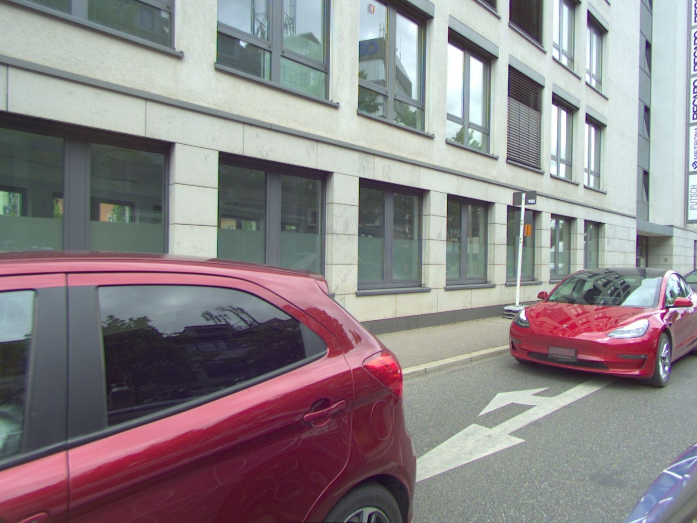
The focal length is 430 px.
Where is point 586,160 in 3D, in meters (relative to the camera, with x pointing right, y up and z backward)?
(7.95, 3.25, -14.82)

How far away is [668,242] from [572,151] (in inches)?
538

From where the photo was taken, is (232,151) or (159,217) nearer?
(159,217)

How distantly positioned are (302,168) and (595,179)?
14.1 m

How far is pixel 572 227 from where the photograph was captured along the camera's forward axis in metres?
14.8

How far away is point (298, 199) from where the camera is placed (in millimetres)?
11267

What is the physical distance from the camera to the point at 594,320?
5.68 metres

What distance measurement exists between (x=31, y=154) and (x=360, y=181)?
18.2ft

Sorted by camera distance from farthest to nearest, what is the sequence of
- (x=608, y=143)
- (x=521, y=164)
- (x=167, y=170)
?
1. (x=608, y=143)
2. (x=521, y=164)
3. (x=167, y=170)

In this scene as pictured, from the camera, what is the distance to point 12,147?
6472 millimetres

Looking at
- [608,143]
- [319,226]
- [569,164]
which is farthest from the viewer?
[608,143]

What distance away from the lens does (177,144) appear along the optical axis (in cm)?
544

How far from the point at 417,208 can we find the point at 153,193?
562 cm

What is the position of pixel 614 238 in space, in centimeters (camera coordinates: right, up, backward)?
(1012, 85, -1693)

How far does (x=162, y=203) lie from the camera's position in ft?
18.1

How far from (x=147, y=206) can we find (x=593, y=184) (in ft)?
51.2

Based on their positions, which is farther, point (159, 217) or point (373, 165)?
point (373, 165)

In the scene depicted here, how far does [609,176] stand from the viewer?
1651cm

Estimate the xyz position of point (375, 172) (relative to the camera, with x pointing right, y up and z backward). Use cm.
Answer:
(49, 156, -793)

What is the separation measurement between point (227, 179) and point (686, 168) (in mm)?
27032

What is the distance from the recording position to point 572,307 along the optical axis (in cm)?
623

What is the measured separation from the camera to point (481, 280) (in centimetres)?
1094
